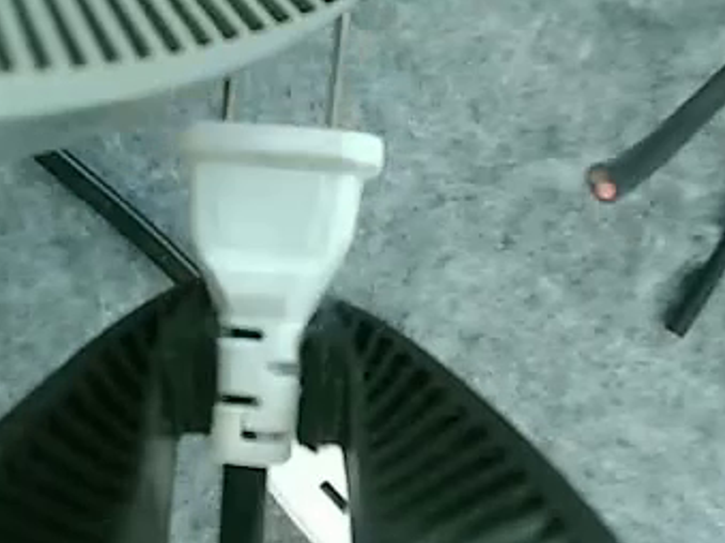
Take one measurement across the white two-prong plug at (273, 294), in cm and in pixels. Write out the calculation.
Physical size ≈ 4.2 cm
Endpoints: (263, 467), (284, 124)
Size in pixels = √((284 − 263)² + (467 − 124)²) = 344 px
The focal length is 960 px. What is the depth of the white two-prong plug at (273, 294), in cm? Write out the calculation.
Depth = focal length × physical size ÷ size in pixels = 960 × 4.2 ÷ 344 = 11.7 cm
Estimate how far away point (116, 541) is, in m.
0.09
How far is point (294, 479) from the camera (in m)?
0.17
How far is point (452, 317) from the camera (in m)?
0.19
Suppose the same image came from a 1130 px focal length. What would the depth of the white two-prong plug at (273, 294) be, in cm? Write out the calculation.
Depth = focal length × physical size ÷ size in pixels = 1130 × 4.2 ÷ 344 = 13.8 cm
